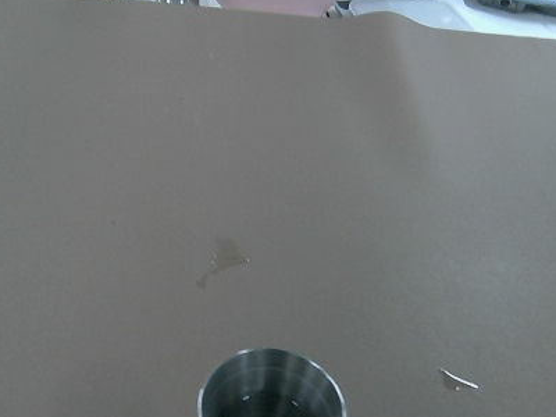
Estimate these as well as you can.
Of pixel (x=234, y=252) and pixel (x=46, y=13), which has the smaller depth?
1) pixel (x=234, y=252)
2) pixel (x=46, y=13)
1
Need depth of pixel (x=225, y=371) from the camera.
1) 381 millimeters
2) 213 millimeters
2
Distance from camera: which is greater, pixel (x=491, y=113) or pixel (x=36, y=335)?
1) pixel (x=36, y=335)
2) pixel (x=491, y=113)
2
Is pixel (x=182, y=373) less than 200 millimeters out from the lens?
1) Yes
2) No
2
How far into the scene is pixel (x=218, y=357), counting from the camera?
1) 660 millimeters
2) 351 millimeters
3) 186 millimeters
2
